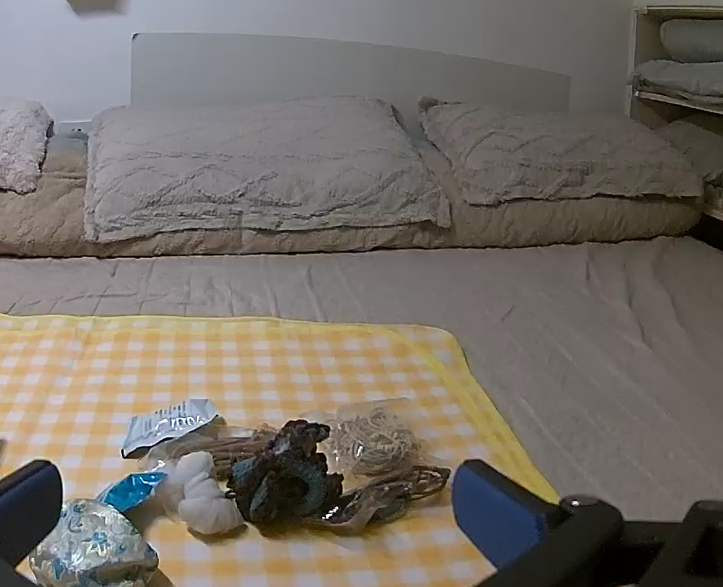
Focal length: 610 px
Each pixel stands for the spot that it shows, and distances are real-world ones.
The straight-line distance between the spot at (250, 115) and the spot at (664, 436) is 102 cm.
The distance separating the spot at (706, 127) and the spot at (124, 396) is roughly 165 cm.
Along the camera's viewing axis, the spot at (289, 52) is 136 cm out.
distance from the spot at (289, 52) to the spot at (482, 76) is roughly 51 cm
